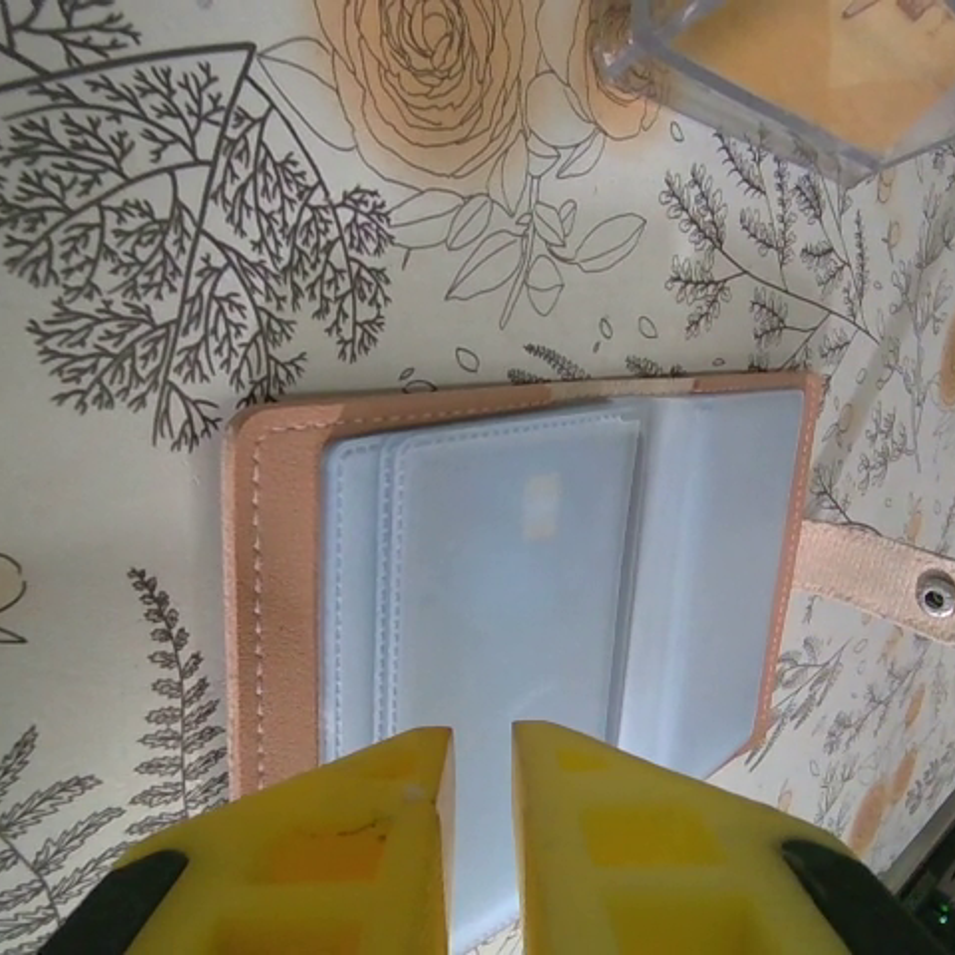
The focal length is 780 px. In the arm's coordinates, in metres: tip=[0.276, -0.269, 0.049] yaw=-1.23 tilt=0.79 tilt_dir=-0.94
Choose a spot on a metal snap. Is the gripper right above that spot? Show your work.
Metal snap: pixel (938, 593)
Spot straight below the gripper: (365, 689)
Error right in the picture ≈ 0.150 m
Error up in the picture ≈ -0.021 m, ignoring height (the point only appears above the landing spot because of the viewpoint)
Picture right, in the arm's axes = (cos(yaw), sin(yaw)) = (cos(-1.23), sin(-1.23)) = (0.334, -0.942)
Picture up, in the arm's axes = (-sin(yaw), cos(yaw)) = (0.942, 0.334)
Move = error right × picture right + error up × picture up = 0.150 × (0.334, -0.942) + (-0.021) × (0.942, 0.334) = (0.030, -0.148) m
Target = tip + move = (0.276, -0.269) + (0.030, -0.148) = (0.306, -0.417) m
Length of the move = √(0.030² + (-0.148)²) = 0.151 m
Lined up (within 0.02 m)? 0.151 ≥ 0.02, so no
